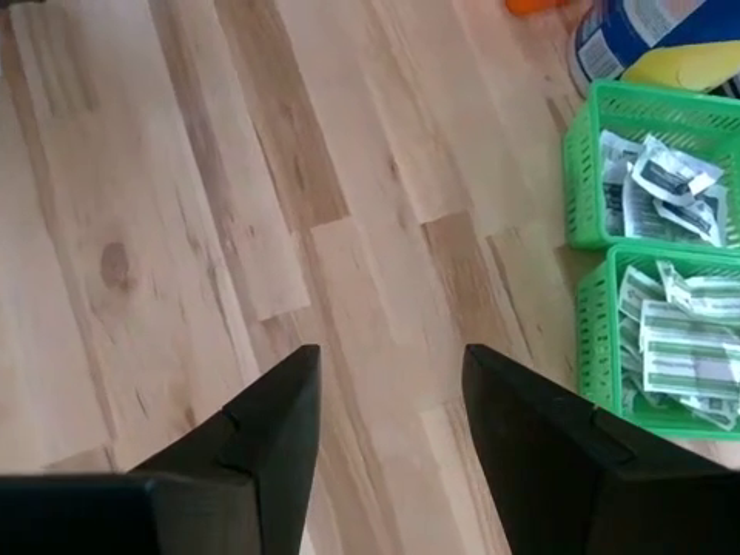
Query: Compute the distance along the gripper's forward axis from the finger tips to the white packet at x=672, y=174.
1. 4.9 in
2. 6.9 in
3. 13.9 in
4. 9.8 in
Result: 4
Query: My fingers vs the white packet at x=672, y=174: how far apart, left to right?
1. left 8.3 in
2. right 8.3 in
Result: 2
